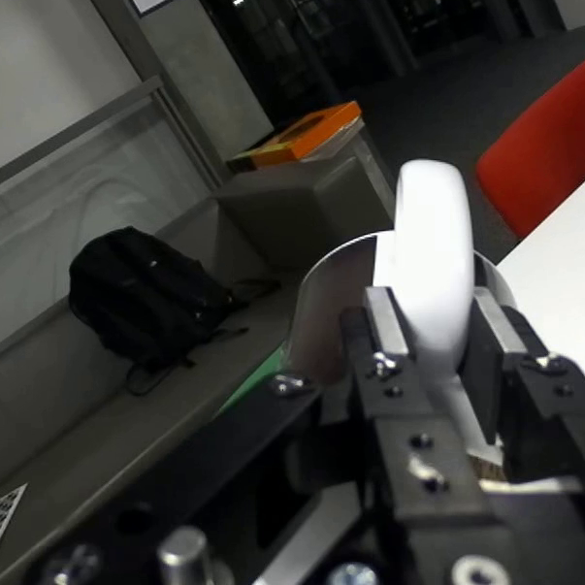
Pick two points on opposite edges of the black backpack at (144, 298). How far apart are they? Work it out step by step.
True size ~ 34.6 cm
Opposite edges: (104, 345), (182, 254)
Size in pixels = sqrt((182 - 104)**2 + (345 - 254)**2) = 120 px
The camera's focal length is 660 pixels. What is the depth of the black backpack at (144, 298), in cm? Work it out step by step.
Distance = focal length * true size / size in pixels = 660 * 34.6 / 120 = 190.3 cm
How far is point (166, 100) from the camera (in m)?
2.573
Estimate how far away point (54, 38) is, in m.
2.526
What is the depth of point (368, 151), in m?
2.349
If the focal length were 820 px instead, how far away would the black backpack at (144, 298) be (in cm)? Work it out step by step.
Distance = focal length * true size / size in pixels = 820 * 34.6 / 120 = 236.4 cm
